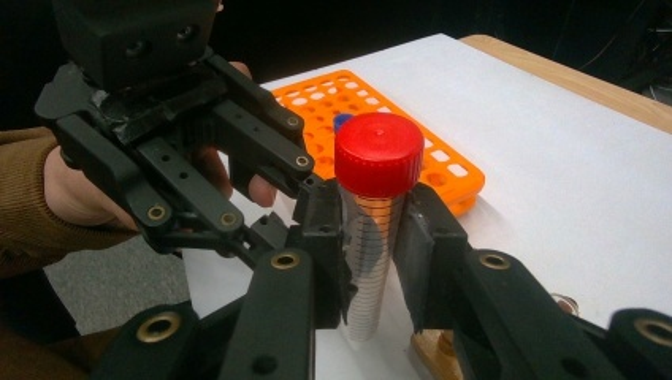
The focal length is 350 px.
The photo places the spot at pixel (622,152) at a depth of 0.349 metres.
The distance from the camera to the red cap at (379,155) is 0.065 metres.
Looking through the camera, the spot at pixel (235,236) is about 0.114 metres away.
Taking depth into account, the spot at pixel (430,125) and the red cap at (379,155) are 0.369 metres apart.
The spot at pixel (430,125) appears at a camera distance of 0.411 metres.
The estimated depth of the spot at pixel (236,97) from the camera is 0.159 metres.
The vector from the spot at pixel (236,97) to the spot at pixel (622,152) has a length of 0.389 metres.
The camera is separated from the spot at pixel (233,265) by 0.290 metres.
